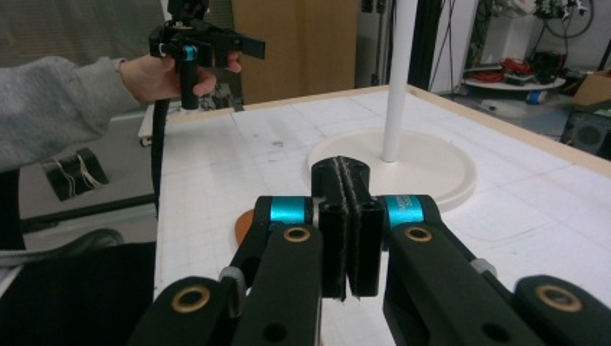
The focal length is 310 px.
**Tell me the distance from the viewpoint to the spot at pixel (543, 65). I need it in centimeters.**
274.5

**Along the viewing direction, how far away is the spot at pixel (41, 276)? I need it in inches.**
13.8

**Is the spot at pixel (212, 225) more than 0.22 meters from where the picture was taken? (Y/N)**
Y

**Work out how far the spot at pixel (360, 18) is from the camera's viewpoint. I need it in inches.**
89.9

